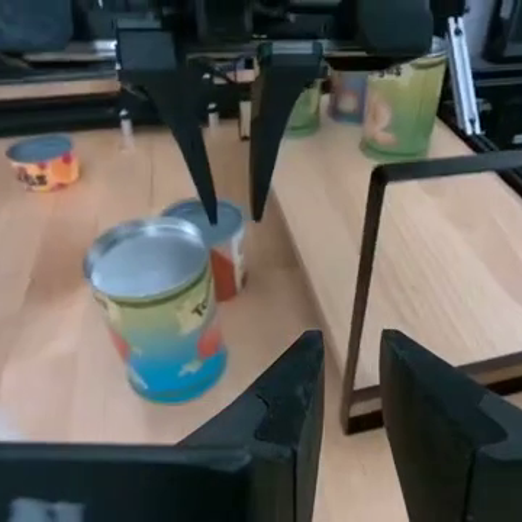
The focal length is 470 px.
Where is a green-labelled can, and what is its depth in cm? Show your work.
Pixel: (403, 87)
Edges: (367, 95), (438, 102)
Span in the image = √((438 - 367)² + (102 - 95)²) = 71 px
True span ≈ 6.2 cm
Depth = focal length × true span / span in the image = 470 × 6.2 / 71 = 41.0 cm
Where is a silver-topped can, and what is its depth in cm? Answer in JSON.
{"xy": [148, 268], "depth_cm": 25.3}
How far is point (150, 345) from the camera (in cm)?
25.8
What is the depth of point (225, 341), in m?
0.34
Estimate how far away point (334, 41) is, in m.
0.22
